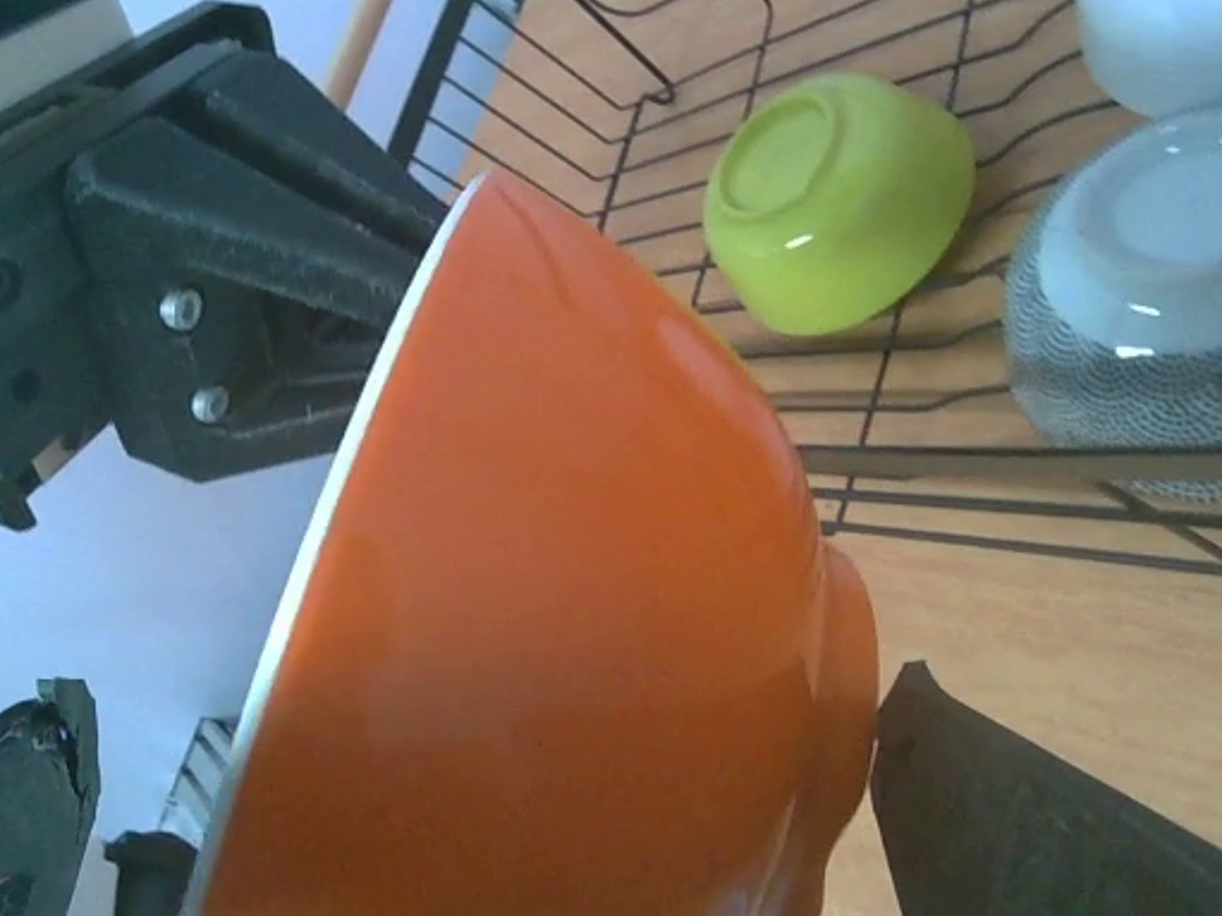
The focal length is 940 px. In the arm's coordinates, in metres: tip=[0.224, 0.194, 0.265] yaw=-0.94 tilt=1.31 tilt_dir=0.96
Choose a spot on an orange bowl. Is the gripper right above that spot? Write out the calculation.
Orange bowl: pixel (577, 637)
Going straight down, the gripper lands: right of the picture
Gap right in the picture ≈ 0.027 m, after correcting for the viewing angle (in raw pixels, the point is left of the landing spot)
Gap up in the picture ≈ -0.002 m
Picture right, in the arm's axes = (cos(yaw), sin(yaw)) = (cos(-0.94), sin(-0.94)) = (0.590, -0.808)
Picture up, in the arm's axes = (-sin(yaw), cos(yaw)) = (0.808, 0.590)
Move = gap right × picture right + gap up × picture up = 0.027 × (0.590, -0.808) + (-0.002) × (0.808, 0.590) = (0.014, -0.023) m
New position = tip + move = (0.224, 0.194) + (0.014, -0.023) = (0.238, 0.171) m
Length of the move = √(0.014² + (-0.023)²) = 0.027 m
Lined up (within 0.02 m)? 0.027 ≥ 0.02, so no
